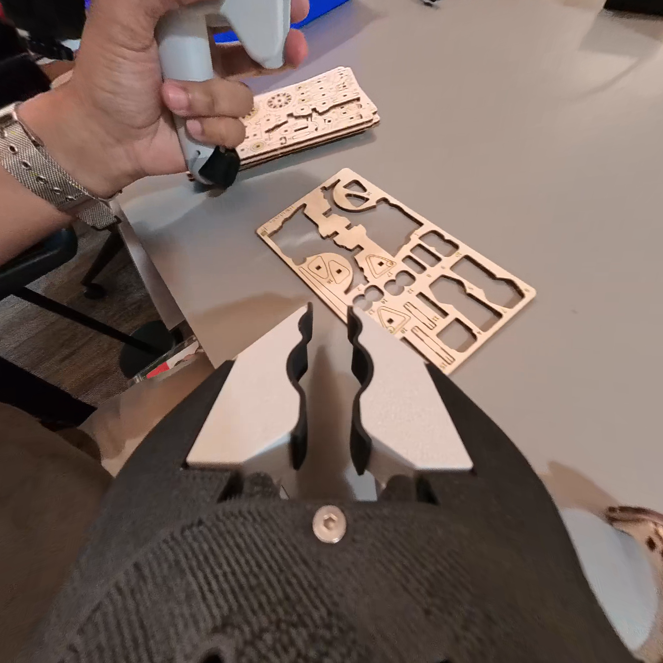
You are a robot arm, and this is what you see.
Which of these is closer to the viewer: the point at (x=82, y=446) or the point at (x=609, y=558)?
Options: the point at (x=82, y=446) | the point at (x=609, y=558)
the point at (x=609, y=558)
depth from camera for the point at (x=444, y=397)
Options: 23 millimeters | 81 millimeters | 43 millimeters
81 millimeters
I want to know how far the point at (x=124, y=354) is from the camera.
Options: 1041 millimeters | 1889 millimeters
1041 millimeters
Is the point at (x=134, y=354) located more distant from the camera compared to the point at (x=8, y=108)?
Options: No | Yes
Yes
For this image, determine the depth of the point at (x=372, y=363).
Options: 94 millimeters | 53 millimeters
94 millimeters
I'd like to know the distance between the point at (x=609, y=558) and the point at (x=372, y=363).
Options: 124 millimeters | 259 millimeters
124 millimeters
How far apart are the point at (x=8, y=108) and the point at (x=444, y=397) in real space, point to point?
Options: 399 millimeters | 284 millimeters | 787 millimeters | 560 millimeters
284 millimeters
